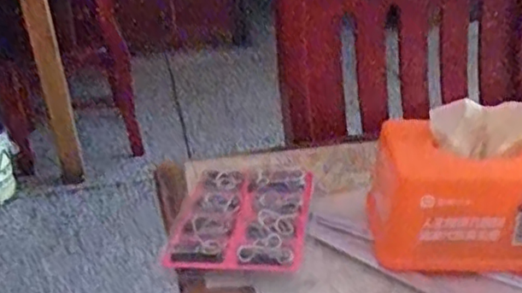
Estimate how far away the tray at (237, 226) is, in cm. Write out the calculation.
Edges: (175, 218), (308, 218)
Real size ≈ 11.9 cm
Size in the image = 308 − 175 = 133 px
Focal length ≈ 630 px
Distance from the camera = focal length × real size ÷ size in the image = 630 × 11.9 ÷ 133 = 56.4 cm
